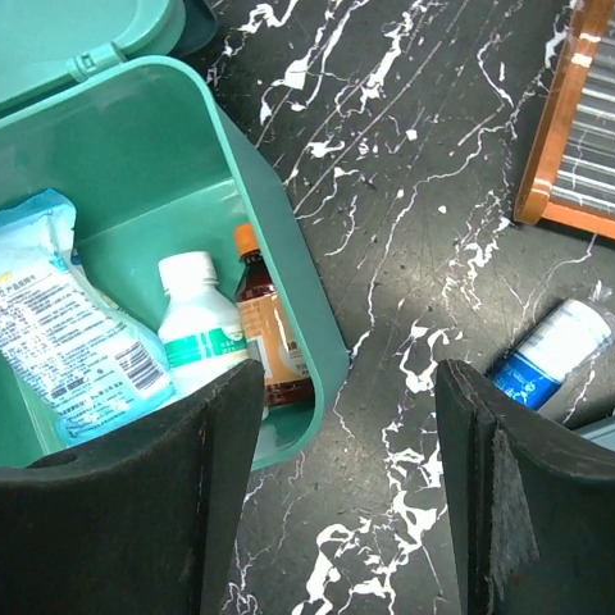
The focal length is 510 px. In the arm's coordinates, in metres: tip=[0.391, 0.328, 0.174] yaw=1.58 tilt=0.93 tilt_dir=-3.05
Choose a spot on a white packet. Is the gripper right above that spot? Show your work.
White packet: pixel (89, 359)
Spot straight below the gripper: (385, 351)
Error right in the picture ≈ -0.165 m
Error up in the picture ≈ -0.003 m
Picture right, in the arm's axes = (cos(yaw), sin(yaw)) = (cos(1.58), sin(1.58)) = (-0.009, 1.000)
Picture up, in the arm's axes = (-sin(yaw), cos(yaw)) = (-1.000, -0.009)
Move = error right × picture right + error up × picture up = -0.165 × (-0.009, 1.000) + (-0.003) × (-1.000, -0.009) = (0.004, -0.165) m
New position = tip + move = (0.391, 0.328) + (0.004, -0.165) = (0.395, 0.163) m
Length of the move = √(0.004² + (-0.165)²) = 0.165 m
Lined up (within 0.02 m)? 0.165 ≥ 0.02, so no
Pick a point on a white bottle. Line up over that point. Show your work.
White bottle: pixel (200, 332)
Spot straight below the gripper: (385, 351)
Error right in the picture ≈ -0.094 m
Error up in the picture ≈ 0.012 m
Picture right, in the arm's axes = (cos(yaw), sin(yaw)) = (cos(1.58), sin(1.58)) = (-0.009, 1.000)
Picture up, in the arm's axes = (-sin(yaw), cos(yaw)) = (-1.000, -0.009)
Move = error right × picture right + error up × picture up = -0.094 × (-0.009, 1.000) + 0.012 × (-1.000, -0.009) = (-0.011, -0.094) m
New position = tip + move = (0.391, 0.328) + (-0.011, -0.094) = (0.380, 0.234) m
Length of the move = √((-0.011)² + (-0.094)²) = 0.095 m
Lined up before the move (within 0.02 m)? 0.095 ≥ 0.02, so no
